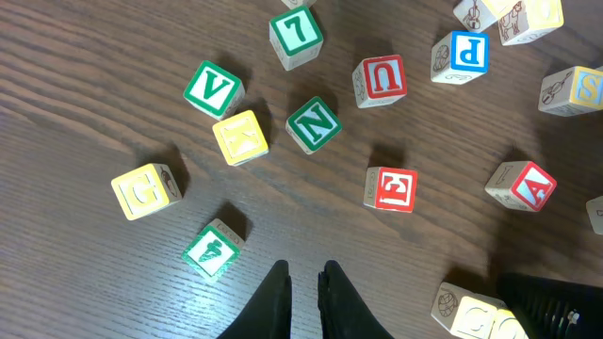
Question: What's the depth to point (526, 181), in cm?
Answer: 23.0 cm

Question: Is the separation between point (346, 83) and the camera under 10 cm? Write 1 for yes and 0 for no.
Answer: 0

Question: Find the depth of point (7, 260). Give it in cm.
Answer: 22.2 cm

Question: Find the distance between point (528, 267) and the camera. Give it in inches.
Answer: 10.3 in

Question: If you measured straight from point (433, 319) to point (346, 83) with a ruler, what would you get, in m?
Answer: 0.208 m

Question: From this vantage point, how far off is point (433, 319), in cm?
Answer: 25.2 cm

